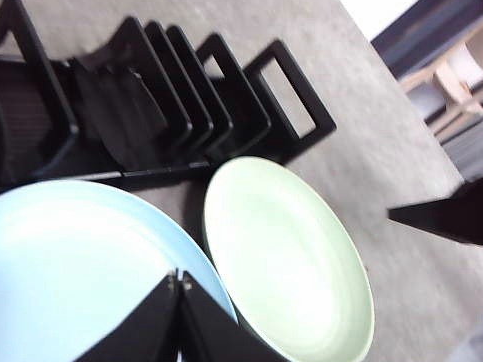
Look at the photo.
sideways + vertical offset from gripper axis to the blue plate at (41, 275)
8.5 centimeters left, 7.4 centimeters down

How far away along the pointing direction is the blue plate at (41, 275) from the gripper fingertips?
roughly 13.2 centimeters

